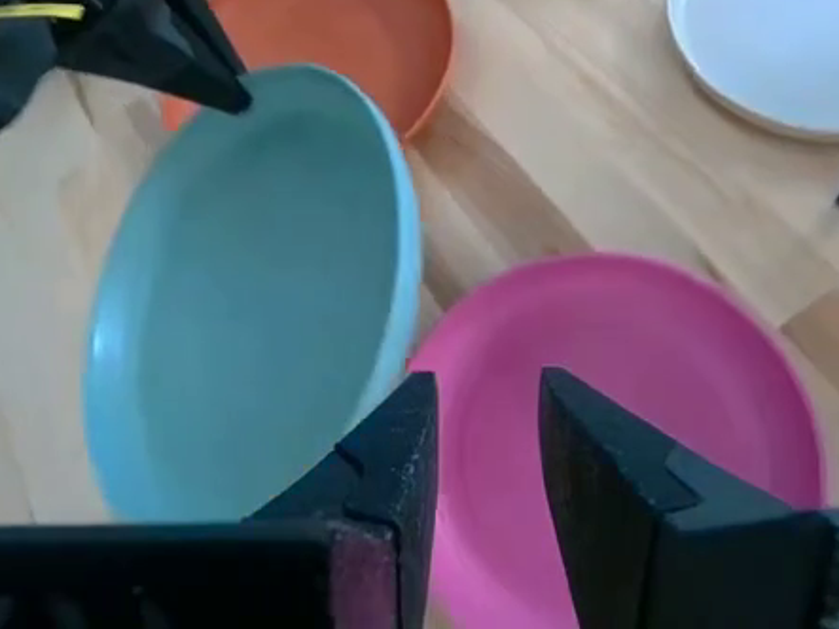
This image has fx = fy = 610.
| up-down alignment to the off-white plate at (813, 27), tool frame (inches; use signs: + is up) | 3.0 |
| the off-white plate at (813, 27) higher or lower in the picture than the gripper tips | higher |
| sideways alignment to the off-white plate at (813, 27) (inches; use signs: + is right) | 8.5 |
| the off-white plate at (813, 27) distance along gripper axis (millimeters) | 298 |
